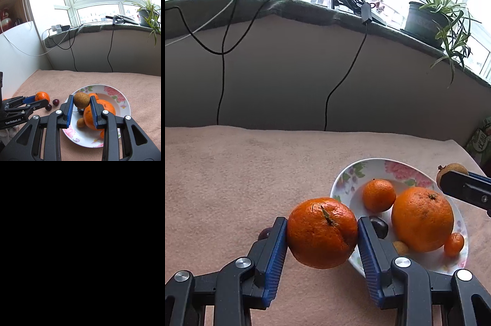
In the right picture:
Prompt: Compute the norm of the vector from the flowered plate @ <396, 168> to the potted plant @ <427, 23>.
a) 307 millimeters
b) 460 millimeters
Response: b

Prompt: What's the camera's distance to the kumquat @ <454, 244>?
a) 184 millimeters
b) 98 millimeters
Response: a

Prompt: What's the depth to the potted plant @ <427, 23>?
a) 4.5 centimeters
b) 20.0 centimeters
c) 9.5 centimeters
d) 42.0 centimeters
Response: d

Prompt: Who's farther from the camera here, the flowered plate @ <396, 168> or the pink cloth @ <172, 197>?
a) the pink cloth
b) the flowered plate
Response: b

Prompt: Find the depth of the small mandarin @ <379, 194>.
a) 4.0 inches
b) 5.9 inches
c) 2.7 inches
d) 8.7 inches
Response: d

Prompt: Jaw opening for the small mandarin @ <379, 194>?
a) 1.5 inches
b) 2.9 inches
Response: a

